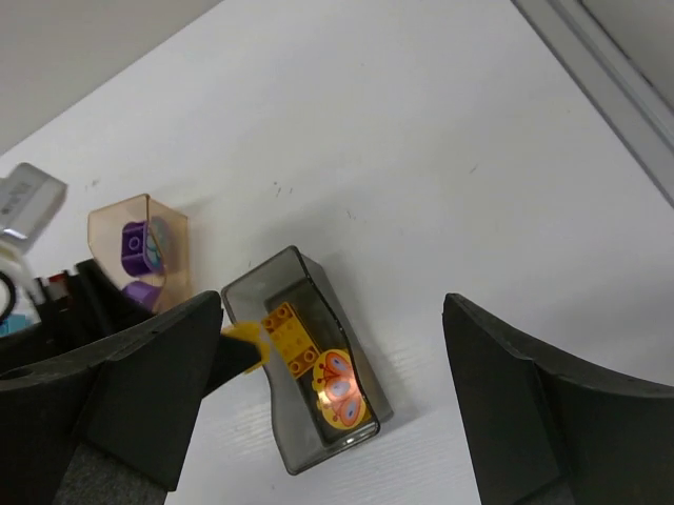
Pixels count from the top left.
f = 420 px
(1) How much distance separates the camera from the spot at (385,181)? Roughly is fine.
Solution: The distance from the camera to the spot at (385,181) is 40 cm.
(2) How much distance separates the camera from the grey tray at (317,447)? Roughly is fine.
Solution: The distance from the camera to the grey tray at (317,447) is 31 cm.
(3) How much distance separates the camera from the spot at (649,125)? Roughly is fine.
Solution: The distance from the camera to the spot at (649,125) is 34 cm.
(4) How much distance separates the camera from the spot at (115,445)? Roughly is fine.
Solution: The distance from the camera to the spot at (115,445) is 8 cm.
(5) How much distance separates the camera from the spot at (348,19)? Roughly is fine.
Solution: The distance from the camera to the spot at (348,19) is 46 cm.
(6) How much distance separates the camera from the spot at (244,420)? Roughly is fine.
Solution: The distance from the camera to the spot at (244,420) is 39 cm.
(7) Give the depth of the spot at (120,431) relative to the camera. Roughly is fine.
Solution: The z-distance from the camera to the spot at (120,431) is 9 cm.
(8) What's the 3D distance the grey tray at (317,447) to the spot at (84,42)? Roughly is fine.
Solution: The estimated distance from the spot at (84,42) to the grey tray at (317,447) is 56 cm.
